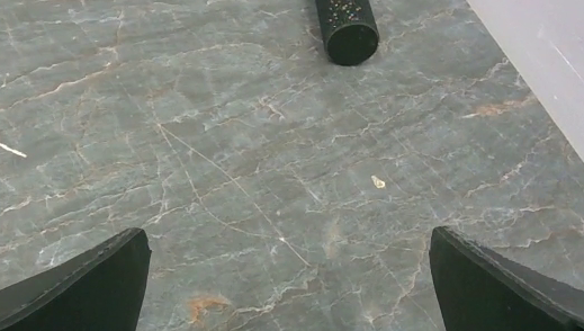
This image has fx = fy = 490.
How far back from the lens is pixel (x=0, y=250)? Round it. 23 centimetres
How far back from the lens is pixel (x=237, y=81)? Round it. 33 centimetres
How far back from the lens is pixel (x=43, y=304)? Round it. 9 centimetres
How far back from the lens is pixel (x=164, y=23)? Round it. 36 centimetres
